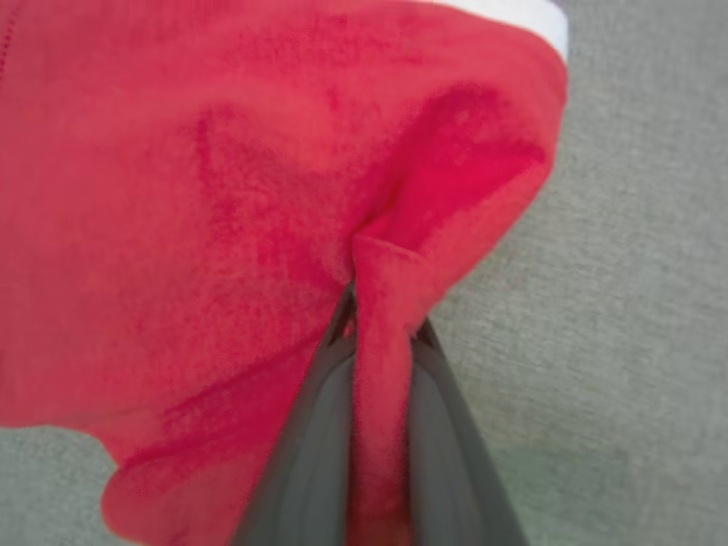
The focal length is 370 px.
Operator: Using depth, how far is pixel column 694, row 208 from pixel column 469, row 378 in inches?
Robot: It's about 3.8 inches.
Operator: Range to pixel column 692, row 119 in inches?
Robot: Maybe 4.9 inches.
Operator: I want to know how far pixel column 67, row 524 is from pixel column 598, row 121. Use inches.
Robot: Roughly 9.1 inches.
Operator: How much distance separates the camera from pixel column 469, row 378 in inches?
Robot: I'd say 4.5 inches.
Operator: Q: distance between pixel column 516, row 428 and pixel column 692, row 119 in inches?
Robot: Somewhere around 5.0 inches.
